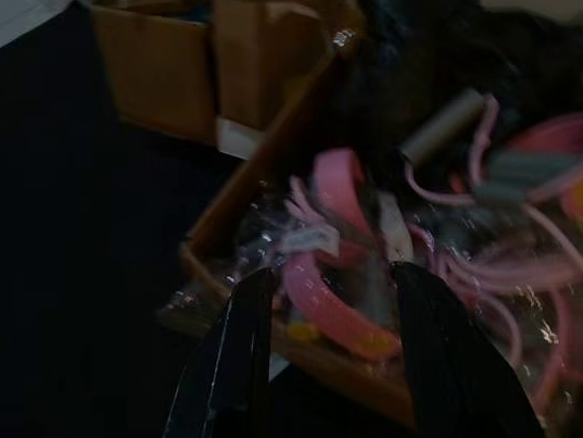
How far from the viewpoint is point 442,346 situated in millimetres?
75

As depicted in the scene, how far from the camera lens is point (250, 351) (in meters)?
0.074

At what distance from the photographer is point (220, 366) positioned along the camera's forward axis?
72mm

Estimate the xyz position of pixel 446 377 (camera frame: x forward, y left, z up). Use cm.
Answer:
(7.1, -2.5, -2.6)

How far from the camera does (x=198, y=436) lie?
0.199 feet

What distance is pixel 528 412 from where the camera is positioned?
0.065m

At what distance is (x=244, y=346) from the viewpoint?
0.075 meters

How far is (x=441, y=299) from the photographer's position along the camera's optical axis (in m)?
0.087

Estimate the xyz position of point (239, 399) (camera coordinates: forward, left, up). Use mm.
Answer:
(65, 8, -27)

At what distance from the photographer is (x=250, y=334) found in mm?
78

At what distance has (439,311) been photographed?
83mm

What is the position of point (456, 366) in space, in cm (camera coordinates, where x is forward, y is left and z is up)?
(7.1, -2.7, -2.4)
